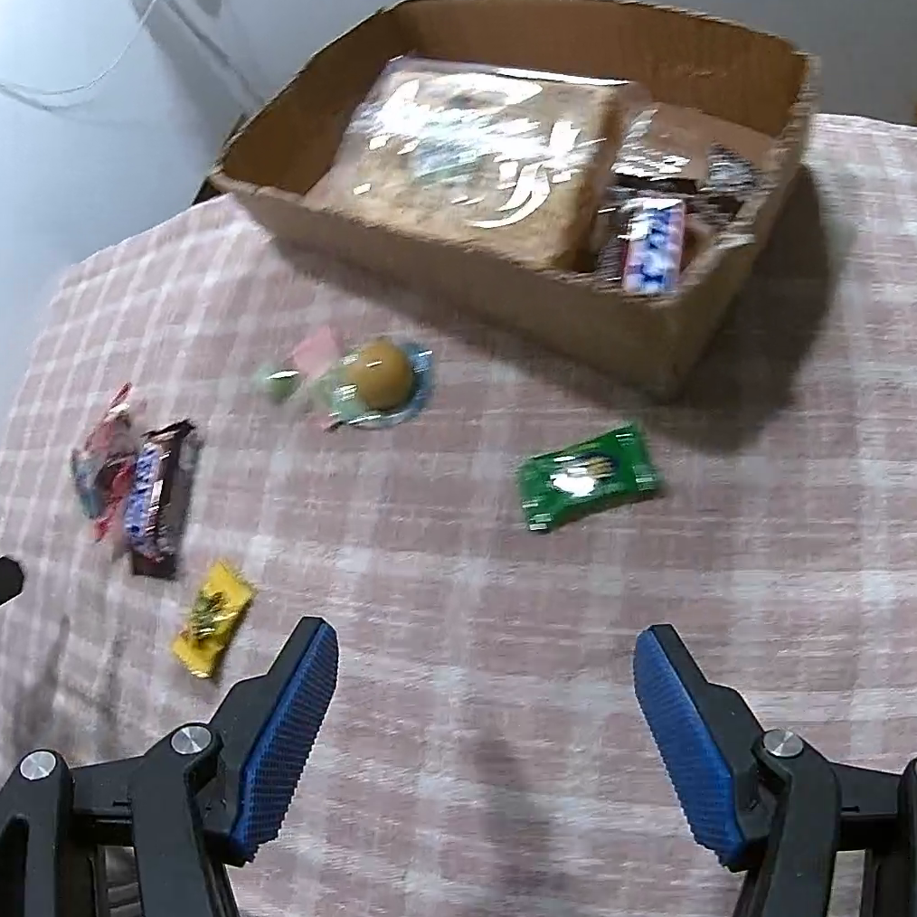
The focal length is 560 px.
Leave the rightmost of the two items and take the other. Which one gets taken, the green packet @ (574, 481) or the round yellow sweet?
The round yellow sweet

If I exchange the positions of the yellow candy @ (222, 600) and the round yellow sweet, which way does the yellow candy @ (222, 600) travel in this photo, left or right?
Right

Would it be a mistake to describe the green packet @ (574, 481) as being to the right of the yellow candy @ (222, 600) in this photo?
No

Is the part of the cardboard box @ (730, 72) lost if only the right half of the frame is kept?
No

